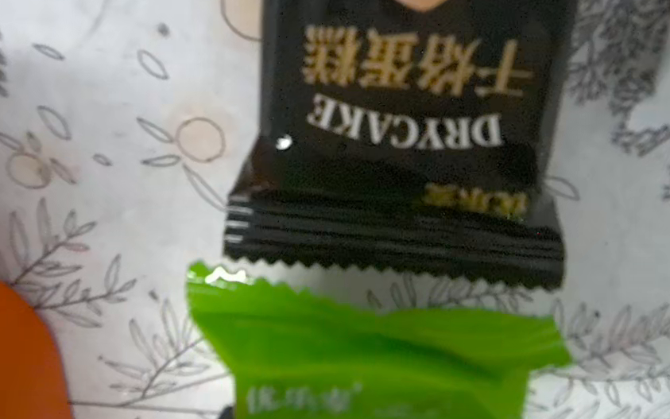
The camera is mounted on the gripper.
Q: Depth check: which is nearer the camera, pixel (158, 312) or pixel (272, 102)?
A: pixel (272, 102)
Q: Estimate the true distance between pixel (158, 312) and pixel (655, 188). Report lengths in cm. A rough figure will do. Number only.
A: 9
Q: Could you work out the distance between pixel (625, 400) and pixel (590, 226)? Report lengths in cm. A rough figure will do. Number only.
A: 4
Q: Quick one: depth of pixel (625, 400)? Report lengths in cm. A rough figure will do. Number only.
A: 11
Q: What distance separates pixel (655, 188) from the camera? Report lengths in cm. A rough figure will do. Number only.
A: 9
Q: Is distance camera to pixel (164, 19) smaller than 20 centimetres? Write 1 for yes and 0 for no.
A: 1
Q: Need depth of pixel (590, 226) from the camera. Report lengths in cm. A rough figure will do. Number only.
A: 9
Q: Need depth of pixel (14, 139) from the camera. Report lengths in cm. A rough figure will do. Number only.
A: 10
